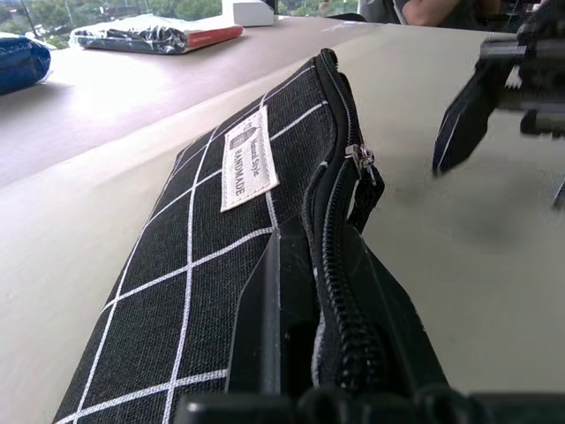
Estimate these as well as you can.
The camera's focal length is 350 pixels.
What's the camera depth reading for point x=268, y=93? approximately 18 cm
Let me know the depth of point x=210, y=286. approximately 11 cm
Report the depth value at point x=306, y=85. approximately 15 cm
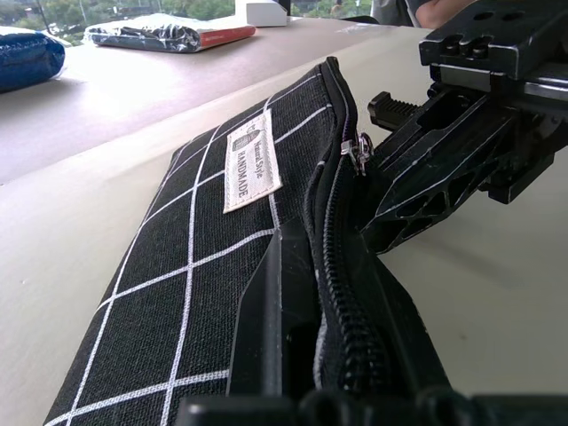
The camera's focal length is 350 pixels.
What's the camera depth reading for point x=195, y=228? approximately 14 cm
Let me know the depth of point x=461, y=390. approximately 11 cm
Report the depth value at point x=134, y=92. approximately 36 cm
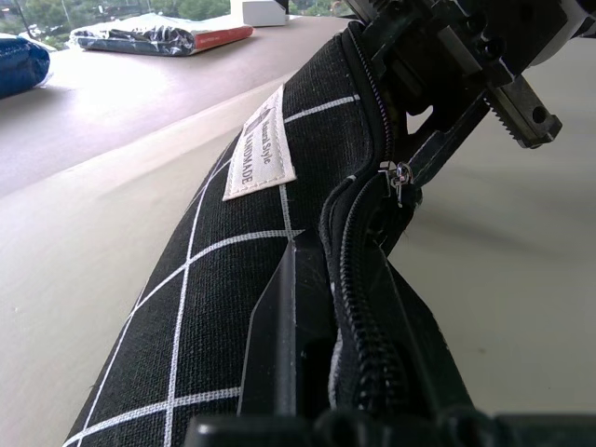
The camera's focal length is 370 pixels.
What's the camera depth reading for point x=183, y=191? approximately 21 cm
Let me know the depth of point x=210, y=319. approximately 9 cm
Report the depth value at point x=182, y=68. approximately 43 cm
